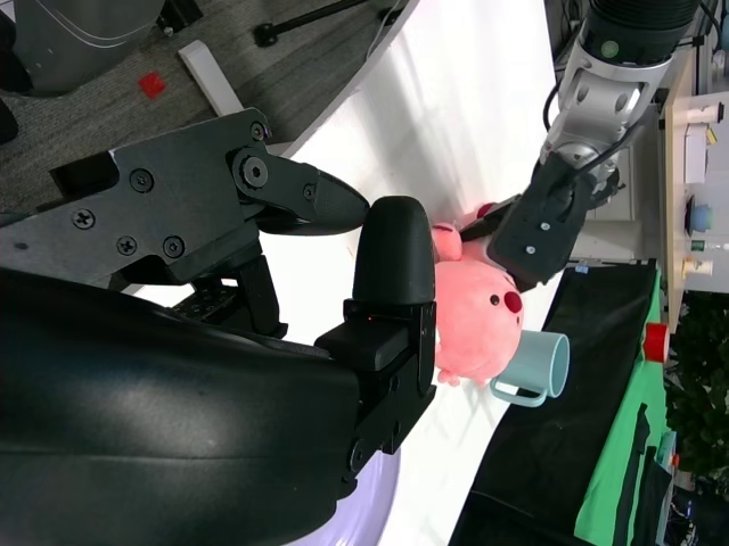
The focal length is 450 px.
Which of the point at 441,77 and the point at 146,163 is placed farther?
the point at 441,77

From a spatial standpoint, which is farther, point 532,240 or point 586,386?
point 586,386

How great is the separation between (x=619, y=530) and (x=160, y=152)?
1398mm

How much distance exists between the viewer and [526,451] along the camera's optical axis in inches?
40.87

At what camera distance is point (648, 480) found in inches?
60.47

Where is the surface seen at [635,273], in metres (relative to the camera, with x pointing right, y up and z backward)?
(0.763, 0.007, -1.271)

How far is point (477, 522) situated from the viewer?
0.963 m

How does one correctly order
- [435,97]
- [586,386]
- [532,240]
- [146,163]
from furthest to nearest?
1. [586,386]
2. [435,97]
3. [532,240]
4. [146,163]

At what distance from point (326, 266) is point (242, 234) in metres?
0.275

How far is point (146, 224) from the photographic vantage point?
74 millimetres

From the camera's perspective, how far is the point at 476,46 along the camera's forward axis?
0.546 m

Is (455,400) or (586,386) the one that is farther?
(586,386)

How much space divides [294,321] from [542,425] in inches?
36.57

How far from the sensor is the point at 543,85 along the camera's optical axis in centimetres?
74.0

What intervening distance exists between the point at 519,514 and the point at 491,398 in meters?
0.432

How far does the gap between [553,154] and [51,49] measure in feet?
1.438

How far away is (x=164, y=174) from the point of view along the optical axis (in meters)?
0.076

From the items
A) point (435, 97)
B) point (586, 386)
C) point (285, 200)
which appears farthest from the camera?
point (586, 386)

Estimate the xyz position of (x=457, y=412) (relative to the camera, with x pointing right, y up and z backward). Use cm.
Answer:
(11.6, -17.6, -57.9)

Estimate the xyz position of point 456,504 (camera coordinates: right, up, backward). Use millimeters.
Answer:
(118, -305, -596)

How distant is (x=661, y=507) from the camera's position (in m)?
1.612

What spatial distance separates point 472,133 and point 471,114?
2.3cm

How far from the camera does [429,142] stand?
0.481 meters
